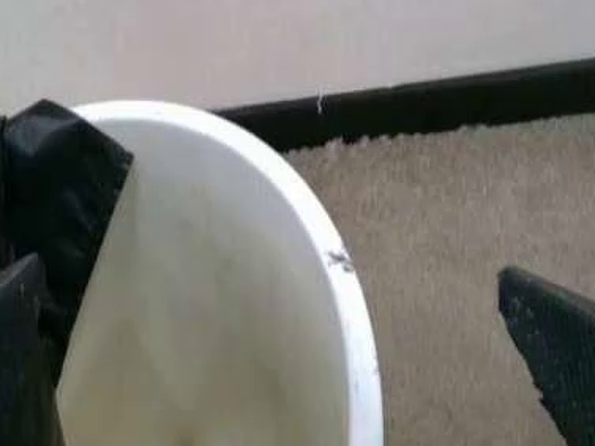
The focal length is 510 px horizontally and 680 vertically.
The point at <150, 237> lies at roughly 0.288 m from the camera.
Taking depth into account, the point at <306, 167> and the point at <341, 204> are 0.060 m apart.
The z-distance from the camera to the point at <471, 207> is 0.579 m.
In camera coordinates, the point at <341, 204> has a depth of 0.591 m.
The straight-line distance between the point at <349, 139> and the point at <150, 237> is 0.383 m.
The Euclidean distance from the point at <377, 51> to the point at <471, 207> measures 0.158 m.
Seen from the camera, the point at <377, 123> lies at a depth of 0.624 m.
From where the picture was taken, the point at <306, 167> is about 0.623 m away.
